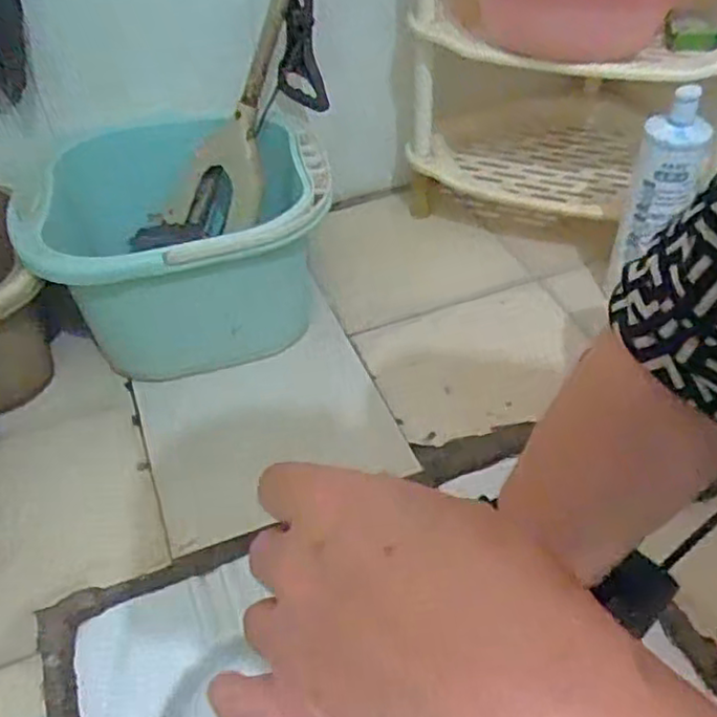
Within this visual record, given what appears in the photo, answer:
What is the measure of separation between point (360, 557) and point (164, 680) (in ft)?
1.984

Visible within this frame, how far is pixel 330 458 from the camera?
863 mm

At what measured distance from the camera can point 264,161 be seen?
39.65 inches

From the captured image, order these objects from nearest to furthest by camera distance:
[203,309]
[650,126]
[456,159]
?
[650,126], [203,309], [456,159]

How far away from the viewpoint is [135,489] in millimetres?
824

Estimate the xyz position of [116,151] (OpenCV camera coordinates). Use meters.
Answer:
(-0.348, -0.297, 1.020)

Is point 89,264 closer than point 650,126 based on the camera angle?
Yes

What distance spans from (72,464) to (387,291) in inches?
19.80

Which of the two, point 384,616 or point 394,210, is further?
point 394,210

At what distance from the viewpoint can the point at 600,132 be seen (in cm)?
121.1

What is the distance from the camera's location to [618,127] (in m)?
1.211

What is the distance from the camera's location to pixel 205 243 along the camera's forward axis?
0.790 metres

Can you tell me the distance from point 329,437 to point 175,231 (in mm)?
385

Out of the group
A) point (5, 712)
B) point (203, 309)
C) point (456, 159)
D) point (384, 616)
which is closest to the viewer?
point (384, 616)

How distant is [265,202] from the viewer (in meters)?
1.042

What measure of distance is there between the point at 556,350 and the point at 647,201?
0.216 meters

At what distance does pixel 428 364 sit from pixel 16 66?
64.3 centimetres

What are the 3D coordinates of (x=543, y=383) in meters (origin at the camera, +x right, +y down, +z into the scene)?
(0.236, 0.032, 0.915)

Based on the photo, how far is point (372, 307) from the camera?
40.93 inches

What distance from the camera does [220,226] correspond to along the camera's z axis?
1.032 metres

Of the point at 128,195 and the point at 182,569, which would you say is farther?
the point at 128,195

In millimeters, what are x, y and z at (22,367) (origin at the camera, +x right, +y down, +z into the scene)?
(-432, 11, 901)

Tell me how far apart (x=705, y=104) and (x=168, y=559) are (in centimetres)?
81.0
